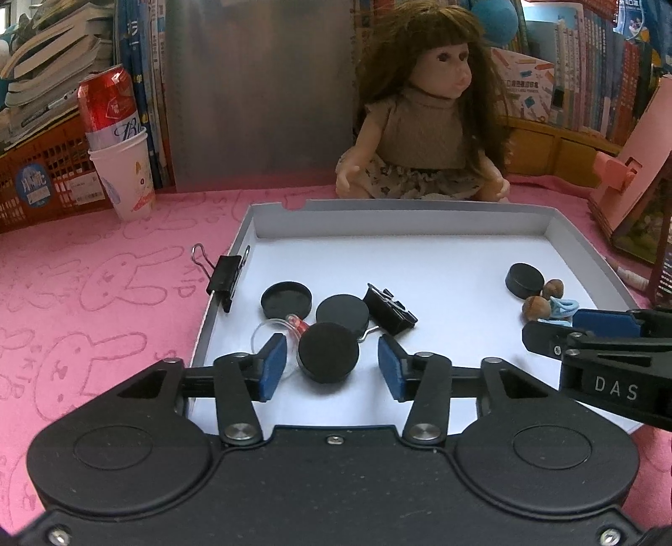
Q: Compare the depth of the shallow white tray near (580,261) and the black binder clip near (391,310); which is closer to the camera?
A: the black binder clip
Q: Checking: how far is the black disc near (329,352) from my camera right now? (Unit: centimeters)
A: approx. 16.1 cm
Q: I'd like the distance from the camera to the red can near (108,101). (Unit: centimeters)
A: approx. 22.6 cm
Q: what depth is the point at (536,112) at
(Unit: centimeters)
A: approx. 34.8 cm
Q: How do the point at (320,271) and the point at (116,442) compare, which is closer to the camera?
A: the point at (116,442)
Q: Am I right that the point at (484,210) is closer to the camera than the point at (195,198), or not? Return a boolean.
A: true
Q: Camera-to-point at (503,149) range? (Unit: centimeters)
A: approx. 31.0 cm
